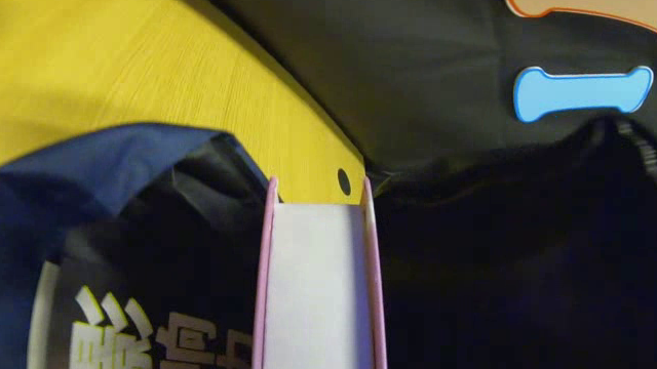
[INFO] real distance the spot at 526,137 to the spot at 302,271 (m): 0.588
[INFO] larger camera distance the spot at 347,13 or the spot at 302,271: spot at 347,13
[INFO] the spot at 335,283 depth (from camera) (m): 0.090
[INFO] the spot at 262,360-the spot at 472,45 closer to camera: spot at 262,360
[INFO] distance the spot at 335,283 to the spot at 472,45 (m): 0.389
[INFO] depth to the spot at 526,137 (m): 0.528
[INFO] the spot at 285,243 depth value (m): 0.098
